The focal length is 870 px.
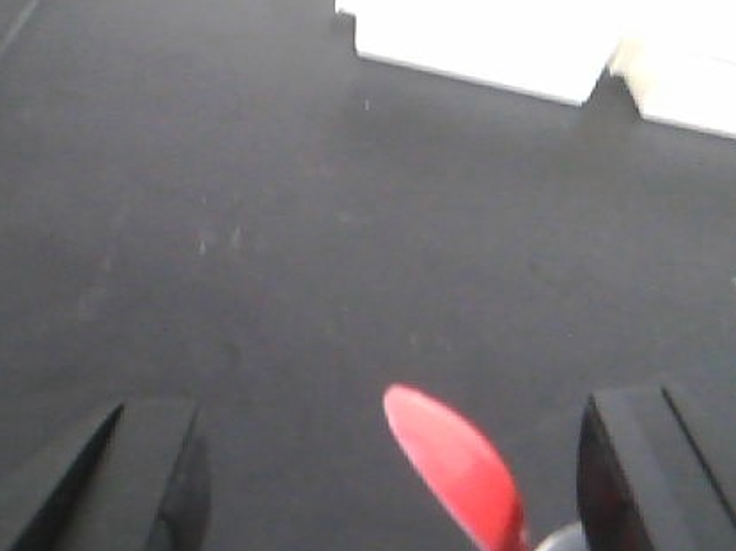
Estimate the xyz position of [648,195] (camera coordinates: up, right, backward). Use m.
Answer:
(0.037, 0.131, -0.404)

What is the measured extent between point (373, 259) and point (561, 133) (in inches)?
6.21

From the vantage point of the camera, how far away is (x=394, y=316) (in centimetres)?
30.2

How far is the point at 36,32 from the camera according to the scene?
1.260ft

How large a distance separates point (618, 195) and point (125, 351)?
0.780 feet

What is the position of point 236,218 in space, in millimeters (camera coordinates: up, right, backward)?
(21, -48, -321)

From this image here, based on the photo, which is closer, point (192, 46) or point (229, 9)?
point (192, 46)

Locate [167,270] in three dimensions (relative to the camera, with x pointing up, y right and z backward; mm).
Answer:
(2, -66, -292)

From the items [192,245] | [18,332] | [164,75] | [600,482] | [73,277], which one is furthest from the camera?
[164,75]

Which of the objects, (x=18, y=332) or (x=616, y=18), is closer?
(x=18, y=332)

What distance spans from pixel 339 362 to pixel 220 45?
202 mm

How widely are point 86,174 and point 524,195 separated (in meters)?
0.180

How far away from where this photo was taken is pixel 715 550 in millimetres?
82

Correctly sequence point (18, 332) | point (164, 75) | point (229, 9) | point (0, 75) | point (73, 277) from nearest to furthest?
point (18, 332), point (73, 277), point (0, 75), point (164, 75), point (229, 9)

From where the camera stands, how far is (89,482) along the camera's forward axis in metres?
0.096

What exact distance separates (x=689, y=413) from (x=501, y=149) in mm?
311

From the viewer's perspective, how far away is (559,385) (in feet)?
0.966

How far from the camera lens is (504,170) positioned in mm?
390

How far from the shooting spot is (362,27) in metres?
0.430

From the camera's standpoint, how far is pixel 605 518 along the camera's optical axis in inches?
3.94

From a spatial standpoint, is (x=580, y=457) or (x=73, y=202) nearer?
(x=580, y=457)

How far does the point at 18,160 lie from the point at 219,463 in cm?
14.6

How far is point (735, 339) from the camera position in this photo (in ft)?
1.107
